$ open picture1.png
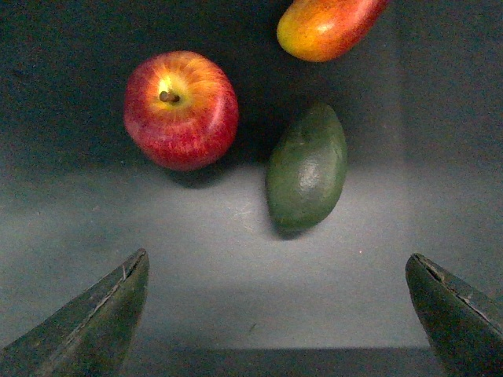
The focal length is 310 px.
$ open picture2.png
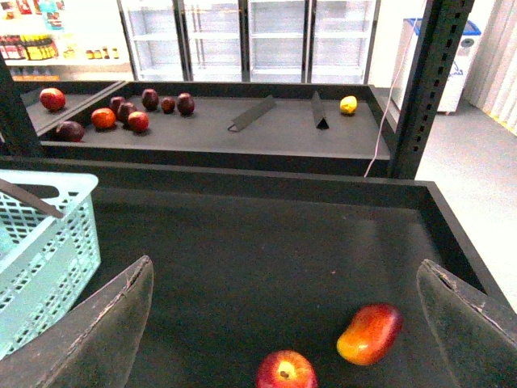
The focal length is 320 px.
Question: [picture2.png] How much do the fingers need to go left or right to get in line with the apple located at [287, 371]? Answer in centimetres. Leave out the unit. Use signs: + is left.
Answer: -2.7

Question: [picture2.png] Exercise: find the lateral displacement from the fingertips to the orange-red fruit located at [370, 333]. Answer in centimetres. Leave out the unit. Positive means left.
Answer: -15.0

